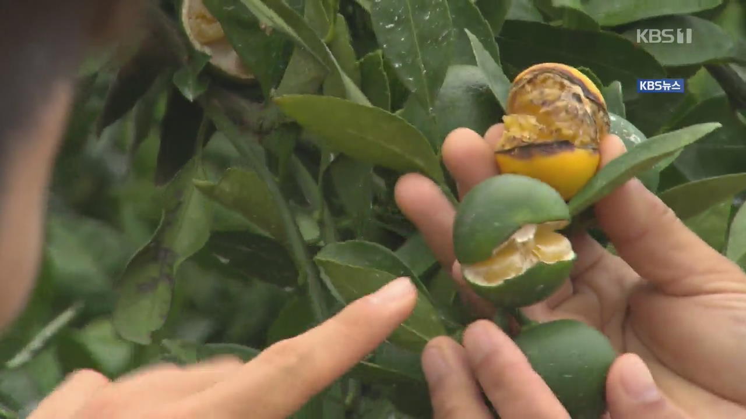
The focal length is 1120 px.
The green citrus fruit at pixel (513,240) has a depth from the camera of 0.439m.
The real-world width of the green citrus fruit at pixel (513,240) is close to 0.051m.
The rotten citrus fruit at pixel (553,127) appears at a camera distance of 0.464m.
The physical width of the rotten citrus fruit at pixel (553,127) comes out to 0.052m.
